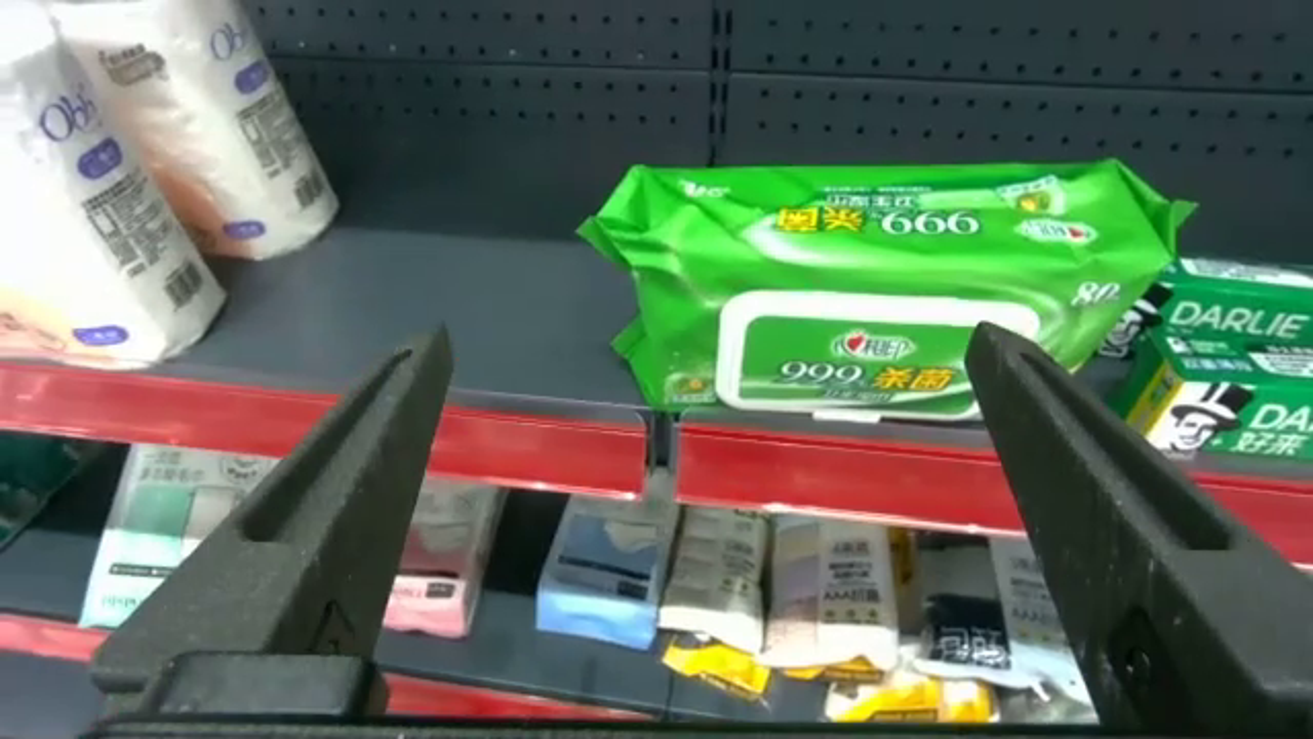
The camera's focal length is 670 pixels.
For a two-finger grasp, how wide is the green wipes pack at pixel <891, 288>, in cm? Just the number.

10.9

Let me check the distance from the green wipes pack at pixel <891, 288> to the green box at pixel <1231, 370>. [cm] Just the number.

15.1

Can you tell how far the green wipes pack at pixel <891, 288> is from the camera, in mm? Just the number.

252

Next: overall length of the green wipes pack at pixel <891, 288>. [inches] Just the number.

7.4

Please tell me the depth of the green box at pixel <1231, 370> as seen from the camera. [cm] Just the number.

27.2

